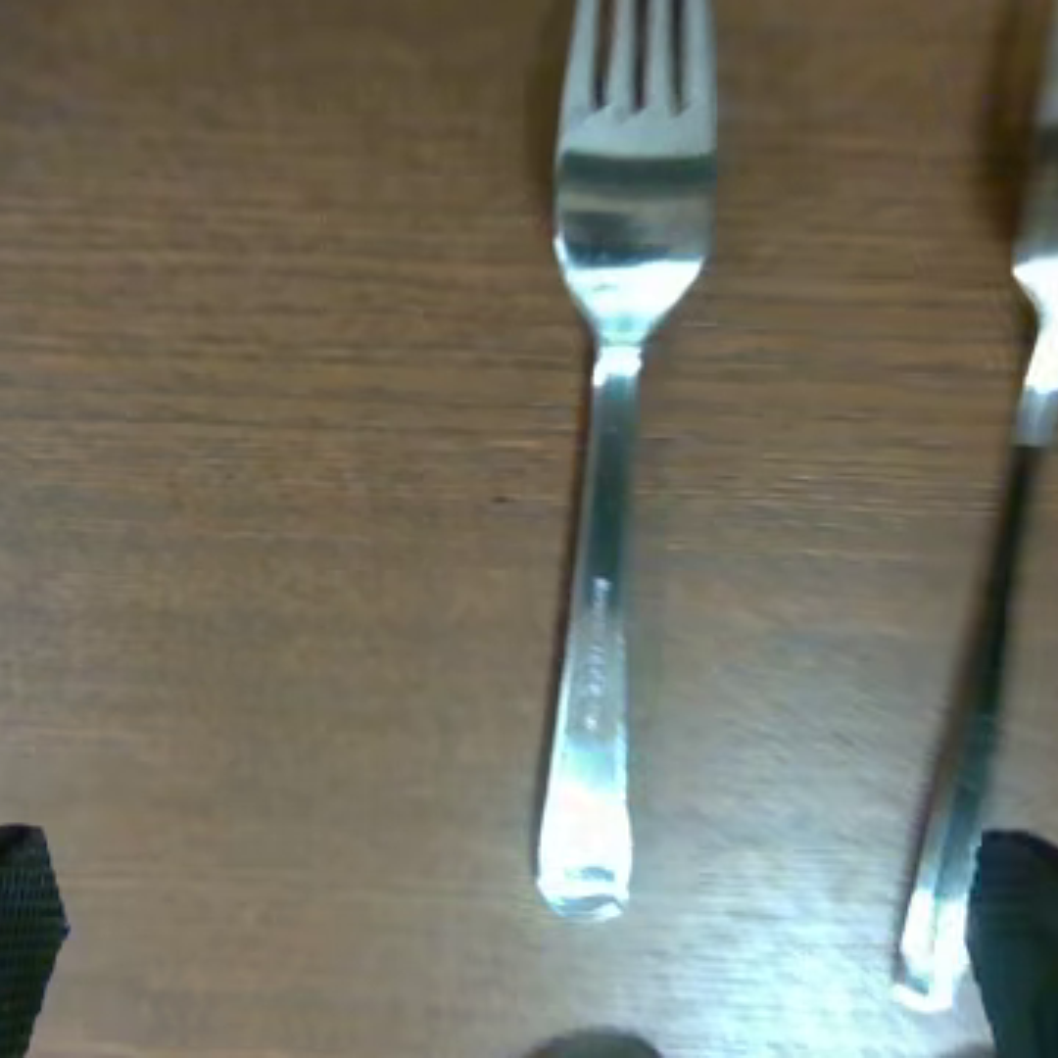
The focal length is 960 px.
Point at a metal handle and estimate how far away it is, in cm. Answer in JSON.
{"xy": [586, 853], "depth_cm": 20.2}
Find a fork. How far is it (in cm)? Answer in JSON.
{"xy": [633, 121], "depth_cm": 16.6}
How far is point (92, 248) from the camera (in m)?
0.178
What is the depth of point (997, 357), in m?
0.178
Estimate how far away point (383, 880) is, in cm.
20.6
